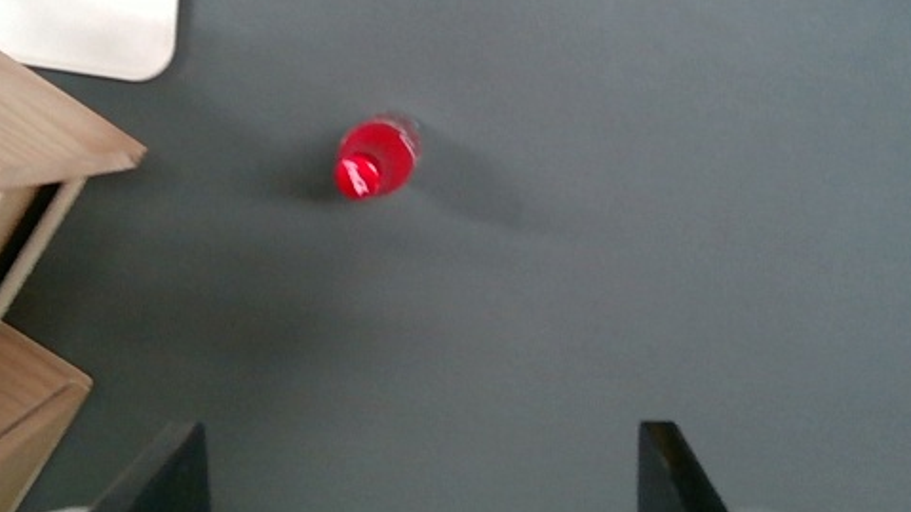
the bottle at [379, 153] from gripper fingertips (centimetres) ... 33.0
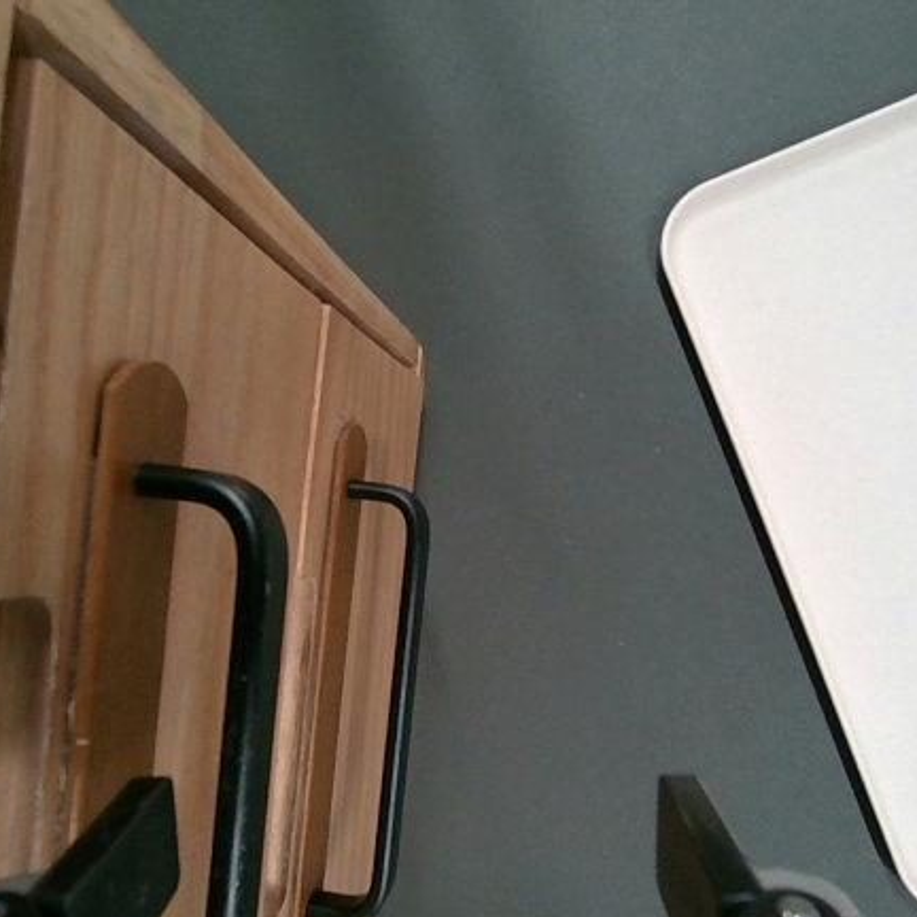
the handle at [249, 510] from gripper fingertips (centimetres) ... 6.2
